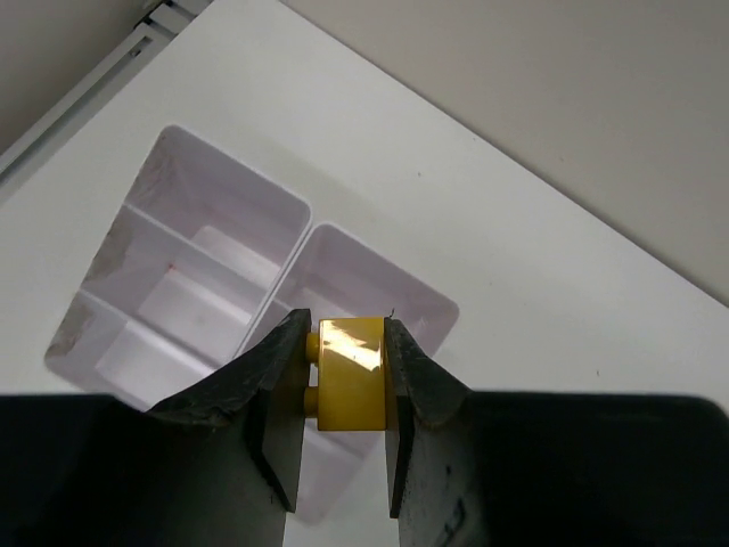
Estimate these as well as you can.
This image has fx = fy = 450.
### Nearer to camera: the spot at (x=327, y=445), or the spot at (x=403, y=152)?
The spot at (x=327, y=445)

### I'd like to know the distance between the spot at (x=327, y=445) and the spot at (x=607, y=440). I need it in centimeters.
32.9 centimetres

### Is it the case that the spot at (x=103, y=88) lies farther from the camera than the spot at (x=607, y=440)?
Yes

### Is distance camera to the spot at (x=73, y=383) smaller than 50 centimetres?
Yes

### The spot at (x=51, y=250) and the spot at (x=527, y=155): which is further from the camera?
The spot at (x=527, y=155)

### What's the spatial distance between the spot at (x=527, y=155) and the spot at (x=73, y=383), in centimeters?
41.9 centimetres

